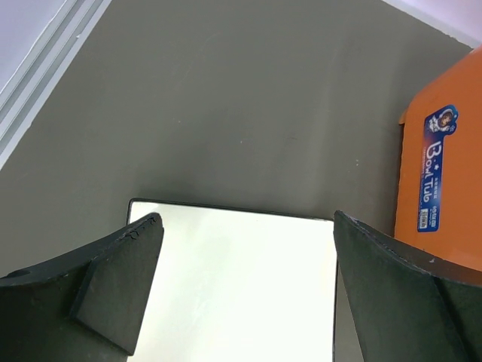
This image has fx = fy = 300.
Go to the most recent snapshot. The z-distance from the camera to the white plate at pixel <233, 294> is two hundred ninety-two millimetres.
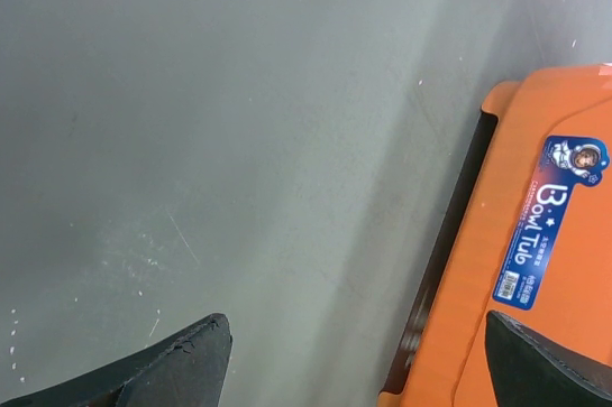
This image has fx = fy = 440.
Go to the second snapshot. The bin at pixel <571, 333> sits one hundred seventy-three millimetres from the gripper's fingertips.
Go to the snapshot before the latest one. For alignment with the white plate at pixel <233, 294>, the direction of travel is left.
